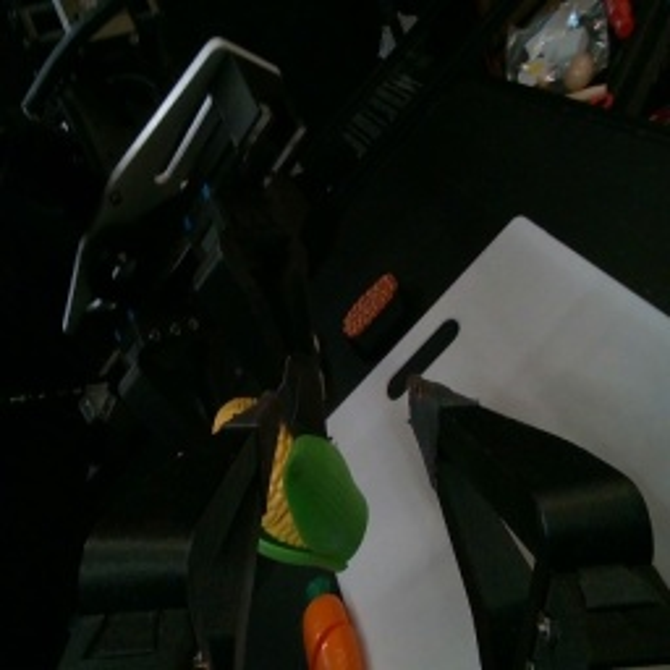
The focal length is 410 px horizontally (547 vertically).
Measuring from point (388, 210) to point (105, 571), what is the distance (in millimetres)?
482

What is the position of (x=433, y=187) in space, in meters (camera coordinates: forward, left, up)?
(0.485, -0.115, 0.135)

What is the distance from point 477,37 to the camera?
588 mm

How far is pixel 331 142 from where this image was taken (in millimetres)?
696

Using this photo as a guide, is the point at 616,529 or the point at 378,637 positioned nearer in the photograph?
the point at 616,529

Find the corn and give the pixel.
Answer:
[310,498]

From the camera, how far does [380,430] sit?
1.206 feet

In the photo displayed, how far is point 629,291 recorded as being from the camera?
296mm

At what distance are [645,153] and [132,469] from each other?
2.180ft

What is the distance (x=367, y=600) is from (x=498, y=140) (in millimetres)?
382

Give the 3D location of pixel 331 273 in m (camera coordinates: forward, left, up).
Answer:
(0.523, 0.006, 0.063)

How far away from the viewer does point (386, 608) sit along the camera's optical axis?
293 mm

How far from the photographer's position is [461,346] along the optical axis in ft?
1.18

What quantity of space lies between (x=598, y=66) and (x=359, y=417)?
1.912 feet

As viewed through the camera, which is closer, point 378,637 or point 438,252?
point 378,637

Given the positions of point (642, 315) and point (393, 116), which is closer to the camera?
point (642, 315)

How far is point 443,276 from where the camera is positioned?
1.346 feet

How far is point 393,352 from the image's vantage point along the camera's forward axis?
40.1 centimetres
